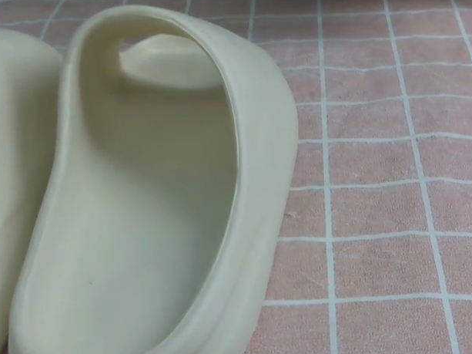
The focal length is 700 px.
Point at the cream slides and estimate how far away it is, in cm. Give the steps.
Location: (141, 210)
Edge pixels: (43, 197), (275, 248)
Span in pixels = √((275 − 43)² + (248 − 197)²) = 238 px
True span ≈ 10.0 cm
Distance = focal length × true span / span in pixels = 700 × 10.0 / 238 = 29.4 cm
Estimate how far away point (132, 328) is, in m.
0.271
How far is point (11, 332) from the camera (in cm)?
26.1
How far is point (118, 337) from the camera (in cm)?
26.9
